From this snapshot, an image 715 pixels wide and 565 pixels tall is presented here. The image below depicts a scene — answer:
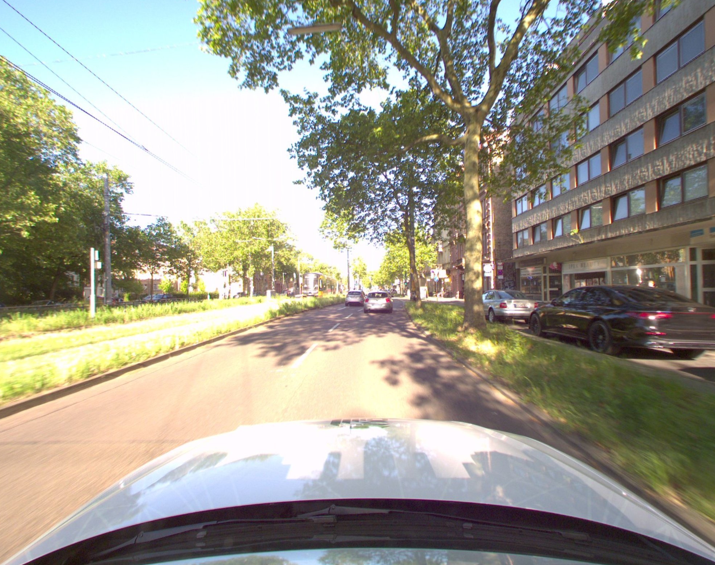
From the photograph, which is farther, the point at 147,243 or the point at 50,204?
the point at 147,243

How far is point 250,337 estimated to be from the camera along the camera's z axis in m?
11.3

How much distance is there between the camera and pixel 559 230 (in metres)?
24.2

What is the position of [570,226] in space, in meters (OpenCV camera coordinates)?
(13.73, -3.55, 22.86)

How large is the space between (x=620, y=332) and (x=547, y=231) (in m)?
21.5

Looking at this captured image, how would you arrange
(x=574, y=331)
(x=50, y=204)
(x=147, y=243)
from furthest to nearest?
(x=147, y=243), (x=50, y=204), (x=574, y=331)

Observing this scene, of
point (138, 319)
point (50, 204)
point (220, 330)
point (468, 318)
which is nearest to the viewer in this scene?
point (468, 318)

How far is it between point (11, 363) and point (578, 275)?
92.2 ft

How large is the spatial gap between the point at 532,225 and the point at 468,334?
21.9 meters

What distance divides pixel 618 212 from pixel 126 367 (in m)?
22.3

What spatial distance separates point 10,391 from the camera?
4.59 m

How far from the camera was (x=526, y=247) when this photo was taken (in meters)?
28.7

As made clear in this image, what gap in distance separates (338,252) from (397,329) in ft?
92.6

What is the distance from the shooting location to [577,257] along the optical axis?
22.1 m

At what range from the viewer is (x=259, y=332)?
40.9ft

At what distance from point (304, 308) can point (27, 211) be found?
16782 millimetres

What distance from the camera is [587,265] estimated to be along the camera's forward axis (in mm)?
21091

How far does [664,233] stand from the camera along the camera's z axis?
50.1ft

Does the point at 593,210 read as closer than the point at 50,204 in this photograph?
Yes

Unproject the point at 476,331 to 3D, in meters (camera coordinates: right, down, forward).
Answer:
(3.27, 1.33, 9.71)

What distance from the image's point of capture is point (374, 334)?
1187 cm

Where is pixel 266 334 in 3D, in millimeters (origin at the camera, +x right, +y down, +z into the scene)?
(-3100, 1774, 11892)

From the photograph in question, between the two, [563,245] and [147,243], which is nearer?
[563,245]
